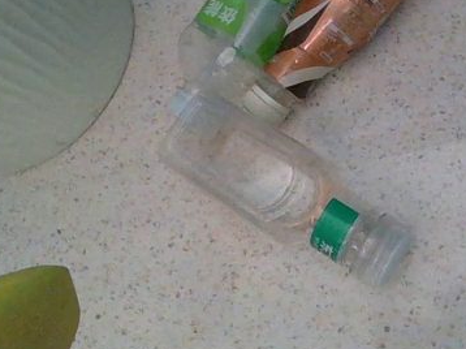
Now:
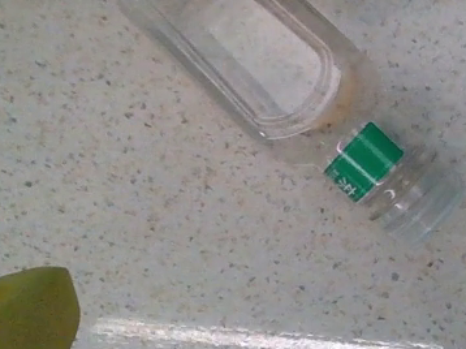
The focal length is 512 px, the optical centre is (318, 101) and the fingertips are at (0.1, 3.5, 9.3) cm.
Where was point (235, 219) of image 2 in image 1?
[258, 309]
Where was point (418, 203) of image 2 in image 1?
[374, 249]
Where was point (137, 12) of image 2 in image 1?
[172, 158]
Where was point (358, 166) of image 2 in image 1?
[330, 230]
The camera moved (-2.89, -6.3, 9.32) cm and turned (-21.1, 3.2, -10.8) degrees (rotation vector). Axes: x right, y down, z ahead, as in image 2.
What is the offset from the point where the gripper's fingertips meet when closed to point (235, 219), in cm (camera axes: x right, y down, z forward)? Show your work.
Same point in image 1: (258, 309)
Lens distortion: small
Without the rotation = (258, 309) rotated by (21.1, -3.2, 10.8) degrees = (215, 96)
Shift in y = 96 - 219 = -123 px
Pixels from centre = 96 - 101 = -5 px
Depth = (focal length * move down - pixels from centre * move ahead) / shift = (512 * (-6.3) - (-5) * 9.32) / (-123) = (-3225.6 - (-46.6)) / (-123) = -3179 / (-123) = 25.8 cm
Right of the camera = (x - centre x) * depth / focal length = (235 - 318) * 25.8 / 512 = -4.2 cm
Down from the camera = (y - centre y) * depth / focal length = (219 - 101) * 25.8 / 512 = 5.9 cm
Offset = (right, down, depth) - fingertips = (-4.2, 5.9, 25.8) - (0.1, 3.5, 9.3) = (-4.3, 2.4, 16.5) cm
Is that point where the fingertips would close? no
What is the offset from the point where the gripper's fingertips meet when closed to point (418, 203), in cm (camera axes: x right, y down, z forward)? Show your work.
Same point in image 1: (374, 249)
Lens distortion: small
Without the rotation = (374, 249) rotated by (21.1, -3.2, 10.8) degrees = (333, 62)
Shift in y = 62 - 203 = -141 px
Pixels from centre = 62 - 101 = -39 px
Depth = (focal length * move down - pixels from centre * move ahead) / shift = (512 * (-6.3) - (-39) * 9.32) / (-141) = (-3225.6 - (-363.48)) / (-141) = -2862.12 / (-141) = 20.3 cm
Right of the camera = (x - centre x) * depth / focal length = (418 - 318) * 20.3 / 512 = 4.0 cm
Down from the camera = (y - centre y) * depth / focal length = (203 - 101) * 20.3 / 512 = 4.0 cm
Offset = (right, down, depth) - fingertips = (4.0, 4.0, 20.3) - (0.1, 3.5, 9.3) = (3.9, 0.5, 11.0) cm
Is that point where the fingertips would close? no
